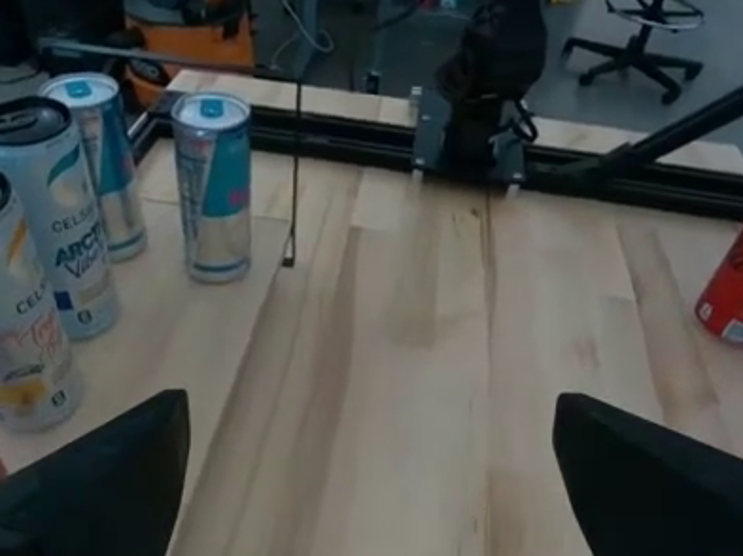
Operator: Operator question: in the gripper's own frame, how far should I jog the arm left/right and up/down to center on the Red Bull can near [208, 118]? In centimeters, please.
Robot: left: 9.2 cm, then up: 4.3 cm
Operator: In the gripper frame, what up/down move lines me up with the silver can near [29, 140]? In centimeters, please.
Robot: up: 3.4 cm
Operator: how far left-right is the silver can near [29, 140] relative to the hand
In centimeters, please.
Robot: left: 17.4 cm
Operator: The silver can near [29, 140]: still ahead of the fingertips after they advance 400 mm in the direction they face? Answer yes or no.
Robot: no
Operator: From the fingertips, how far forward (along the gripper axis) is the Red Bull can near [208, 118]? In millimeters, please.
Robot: 323 mm
